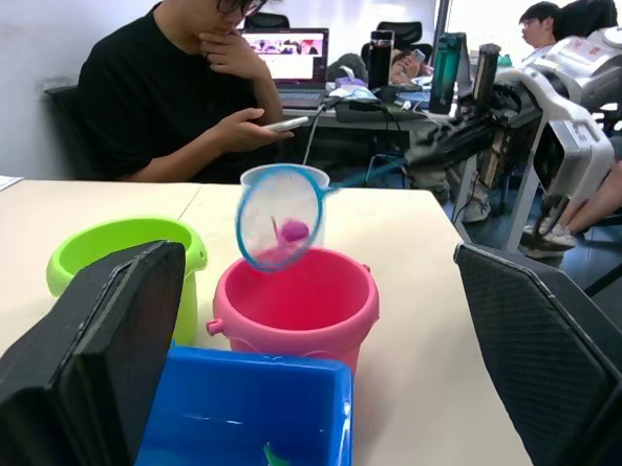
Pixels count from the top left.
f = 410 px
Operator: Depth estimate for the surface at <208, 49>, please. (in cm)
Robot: 84.1 cm
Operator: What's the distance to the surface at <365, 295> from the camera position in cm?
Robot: 29.6 cm
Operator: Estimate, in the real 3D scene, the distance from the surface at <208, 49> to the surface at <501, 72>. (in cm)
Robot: 69.6 cm
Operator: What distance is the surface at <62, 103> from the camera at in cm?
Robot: 87.5 cm
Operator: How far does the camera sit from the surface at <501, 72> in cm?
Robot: 30.1 cm
